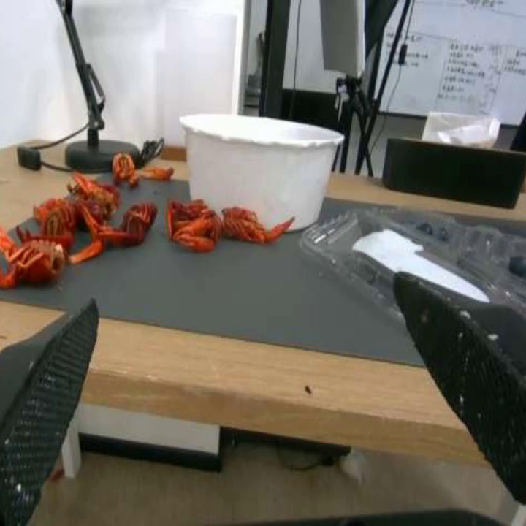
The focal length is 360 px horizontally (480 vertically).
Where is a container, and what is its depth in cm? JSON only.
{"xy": [261, 165], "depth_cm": 40.8}
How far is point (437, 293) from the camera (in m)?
0.099
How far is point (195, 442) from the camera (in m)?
1.155
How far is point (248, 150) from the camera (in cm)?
40.5
